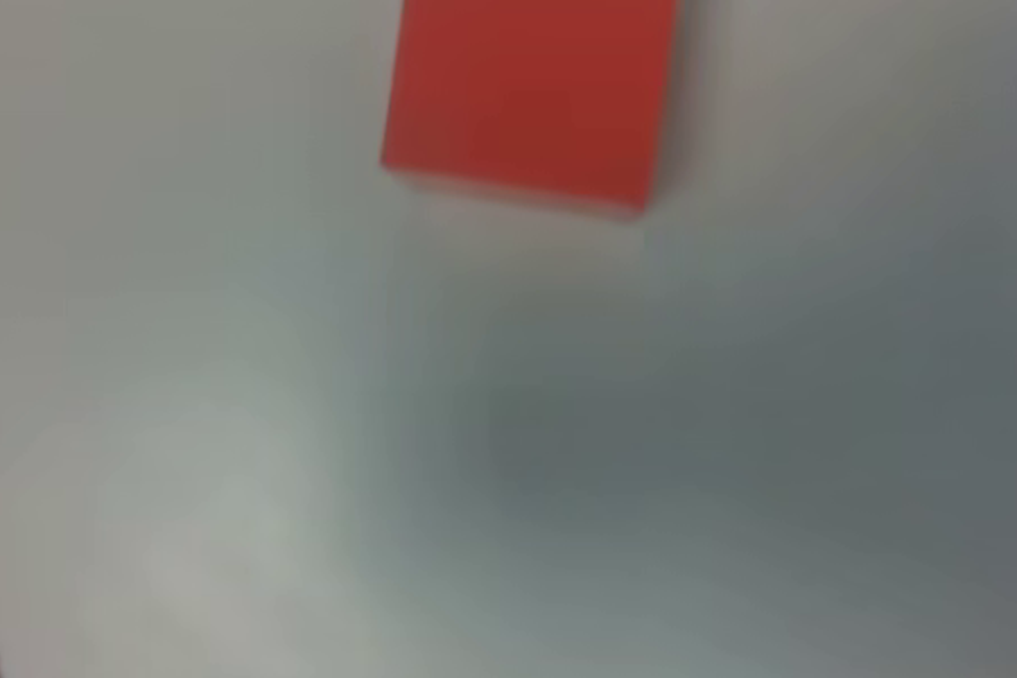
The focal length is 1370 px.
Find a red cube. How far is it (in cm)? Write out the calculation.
Pixel: (534, 48)
Edge pixels: (399, 32), (670, 70)
Span in pixels = √((670 − 399)² + (70 − 32)²) = 274 px
Physical span ≈ 3.8 cm
Distance = focal length × physical span ÷ span in pixels = 1370 × 3.8 ÷ 274 = 19.0 cm
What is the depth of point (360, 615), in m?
0.233
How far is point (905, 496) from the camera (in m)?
0.231
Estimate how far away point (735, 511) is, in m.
0.231
